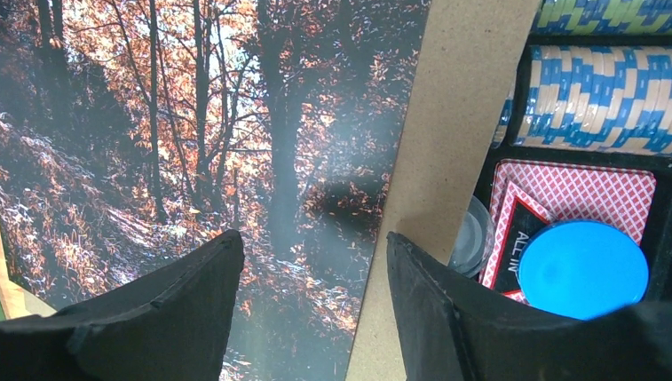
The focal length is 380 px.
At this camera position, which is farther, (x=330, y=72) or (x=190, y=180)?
(x=190, y=180)

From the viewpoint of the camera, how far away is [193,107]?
0.18 m

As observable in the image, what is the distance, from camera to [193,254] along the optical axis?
0.374ft

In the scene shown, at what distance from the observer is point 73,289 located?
10.67 inches

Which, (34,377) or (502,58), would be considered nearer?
(34,377)

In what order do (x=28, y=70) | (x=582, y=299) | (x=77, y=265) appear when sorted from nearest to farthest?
(x=582, y=299), (x=28, y=70), (x=77, y=265)

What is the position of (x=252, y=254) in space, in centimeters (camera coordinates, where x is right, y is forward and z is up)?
(-4.1, 18.8, -3.2)

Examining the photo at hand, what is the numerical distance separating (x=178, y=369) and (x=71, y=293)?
0.25 m

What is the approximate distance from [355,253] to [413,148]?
0.05m

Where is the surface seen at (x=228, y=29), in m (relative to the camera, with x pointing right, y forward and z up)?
(-0.047, 0.164, 0.070)

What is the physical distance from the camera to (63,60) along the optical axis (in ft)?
0.71

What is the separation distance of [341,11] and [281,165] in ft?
0.22

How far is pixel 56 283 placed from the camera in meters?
0.28

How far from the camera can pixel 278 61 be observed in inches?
6.15

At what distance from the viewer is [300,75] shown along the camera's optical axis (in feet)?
0.50

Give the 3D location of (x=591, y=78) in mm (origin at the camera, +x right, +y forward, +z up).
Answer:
(88, 132, 39)

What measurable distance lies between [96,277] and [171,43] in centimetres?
17.2

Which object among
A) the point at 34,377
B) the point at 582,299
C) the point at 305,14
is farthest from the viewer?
the point at 582,299

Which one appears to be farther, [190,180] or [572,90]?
[190,180]

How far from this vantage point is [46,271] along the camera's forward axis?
0.925ft

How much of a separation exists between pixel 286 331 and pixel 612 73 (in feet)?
0.57

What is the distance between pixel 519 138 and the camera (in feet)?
0.48
